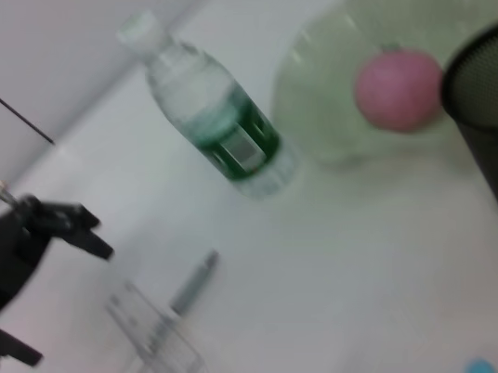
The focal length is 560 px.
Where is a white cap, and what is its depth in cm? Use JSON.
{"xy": [140, 33], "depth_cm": 37.9}
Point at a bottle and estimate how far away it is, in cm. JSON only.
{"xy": [194, 90], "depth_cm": 40.4}
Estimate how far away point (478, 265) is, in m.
0.33
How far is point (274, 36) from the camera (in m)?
0.66
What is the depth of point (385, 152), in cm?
41.0
